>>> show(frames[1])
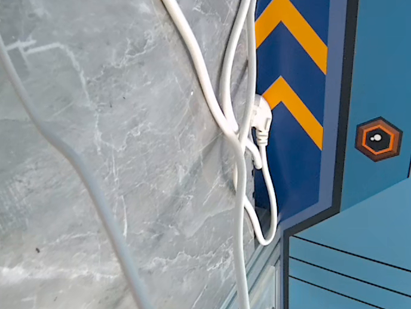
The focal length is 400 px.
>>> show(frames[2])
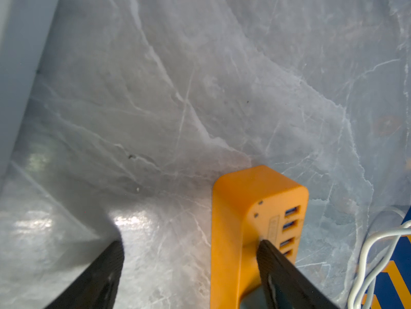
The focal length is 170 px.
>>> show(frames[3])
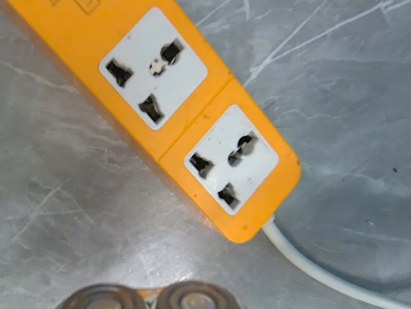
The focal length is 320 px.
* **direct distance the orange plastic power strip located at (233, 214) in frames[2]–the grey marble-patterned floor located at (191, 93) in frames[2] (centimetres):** 6.3
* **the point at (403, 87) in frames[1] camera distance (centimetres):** 40.1
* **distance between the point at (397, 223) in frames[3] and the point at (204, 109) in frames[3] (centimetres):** 16.0
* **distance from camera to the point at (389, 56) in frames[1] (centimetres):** 39.5
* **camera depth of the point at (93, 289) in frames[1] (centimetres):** 23.8
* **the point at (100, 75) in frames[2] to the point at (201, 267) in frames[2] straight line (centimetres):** 13.2
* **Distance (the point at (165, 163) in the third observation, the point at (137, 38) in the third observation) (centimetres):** 4.8
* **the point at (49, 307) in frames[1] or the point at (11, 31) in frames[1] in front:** point at (11, 31) in frames[1]
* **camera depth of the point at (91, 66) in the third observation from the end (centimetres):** 20.9
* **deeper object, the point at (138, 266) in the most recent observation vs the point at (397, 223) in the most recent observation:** point at (397, 223) in the most recent observation
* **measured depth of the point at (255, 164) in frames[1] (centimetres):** 45.9
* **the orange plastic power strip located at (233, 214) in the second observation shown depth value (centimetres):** 9.2
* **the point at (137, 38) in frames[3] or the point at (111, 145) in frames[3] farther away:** point at (111, 145) in frames[3]
